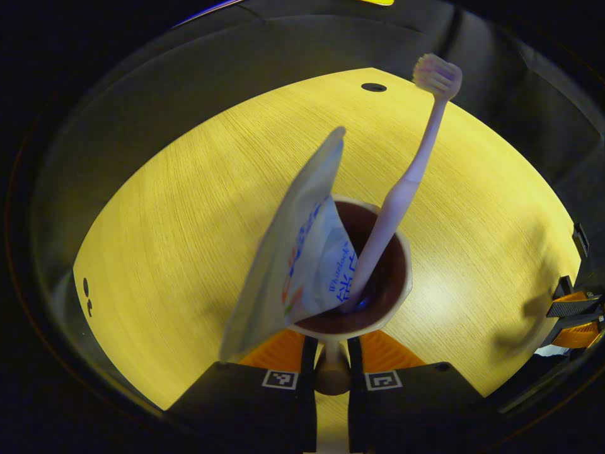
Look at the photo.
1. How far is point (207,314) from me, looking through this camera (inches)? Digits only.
7.6
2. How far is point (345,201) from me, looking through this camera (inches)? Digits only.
4.3
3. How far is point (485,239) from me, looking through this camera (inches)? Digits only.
6.8
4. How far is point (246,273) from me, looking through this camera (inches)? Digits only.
8.1
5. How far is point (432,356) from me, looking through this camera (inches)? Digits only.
5.5
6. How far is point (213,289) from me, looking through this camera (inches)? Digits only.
8.0
